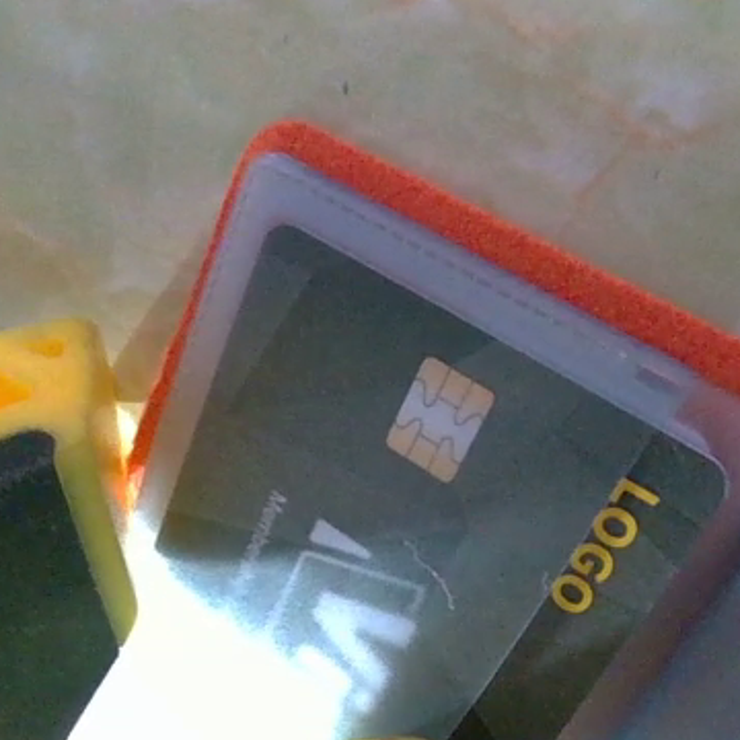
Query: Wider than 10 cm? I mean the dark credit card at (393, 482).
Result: no
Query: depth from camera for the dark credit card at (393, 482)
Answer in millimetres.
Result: 93 mm
